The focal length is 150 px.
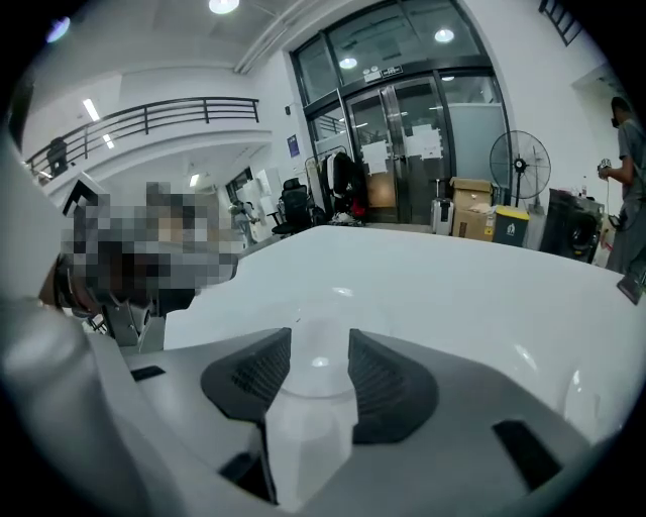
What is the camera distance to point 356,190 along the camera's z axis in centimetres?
238.5

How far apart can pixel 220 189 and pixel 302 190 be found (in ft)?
14.169

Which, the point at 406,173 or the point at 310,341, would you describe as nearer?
the point at 310,341

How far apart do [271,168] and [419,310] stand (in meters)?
4.173

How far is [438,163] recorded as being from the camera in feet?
5.896

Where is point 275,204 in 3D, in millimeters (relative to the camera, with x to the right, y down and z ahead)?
(-1182, -1261, 3611)

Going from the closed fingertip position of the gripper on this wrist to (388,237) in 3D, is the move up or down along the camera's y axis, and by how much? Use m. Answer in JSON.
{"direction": "up", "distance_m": 0.099}

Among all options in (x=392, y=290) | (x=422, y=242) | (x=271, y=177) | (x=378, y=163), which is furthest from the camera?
(x=271, y=177)

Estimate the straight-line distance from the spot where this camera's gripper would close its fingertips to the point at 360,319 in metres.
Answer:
0.109

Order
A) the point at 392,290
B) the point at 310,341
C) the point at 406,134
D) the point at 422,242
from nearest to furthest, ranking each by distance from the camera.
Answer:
1. the point at 310,341
2. the point at 392,290
3. the point at 422,242
4. the point at 406,134

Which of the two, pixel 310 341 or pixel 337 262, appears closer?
pixel 310 341

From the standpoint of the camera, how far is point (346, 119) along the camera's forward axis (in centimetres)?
224.9

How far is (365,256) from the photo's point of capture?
33.1 centimetres

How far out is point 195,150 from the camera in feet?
7.067

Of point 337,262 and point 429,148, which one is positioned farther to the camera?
point 429,148

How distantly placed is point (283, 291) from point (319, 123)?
146.22 inches

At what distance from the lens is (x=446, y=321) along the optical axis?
148 mm

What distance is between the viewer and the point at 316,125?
2.712 meters

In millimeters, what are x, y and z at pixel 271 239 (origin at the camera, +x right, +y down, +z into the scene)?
(-1352, -398, 3881)

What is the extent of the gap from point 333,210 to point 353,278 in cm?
339.6

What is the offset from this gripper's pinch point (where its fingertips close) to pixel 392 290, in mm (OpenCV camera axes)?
(117, 3, 118)

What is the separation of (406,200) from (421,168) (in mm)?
604

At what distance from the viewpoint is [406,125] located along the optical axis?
1802mm

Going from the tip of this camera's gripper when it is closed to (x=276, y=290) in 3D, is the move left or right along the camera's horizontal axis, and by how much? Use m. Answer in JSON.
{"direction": "left", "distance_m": 0.085}

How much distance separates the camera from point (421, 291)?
20.4 centimetres

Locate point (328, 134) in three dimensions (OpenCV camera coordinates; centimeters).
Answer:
(12.6, -247.9, 266.5)

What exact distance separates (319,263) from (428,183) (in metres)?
2.685
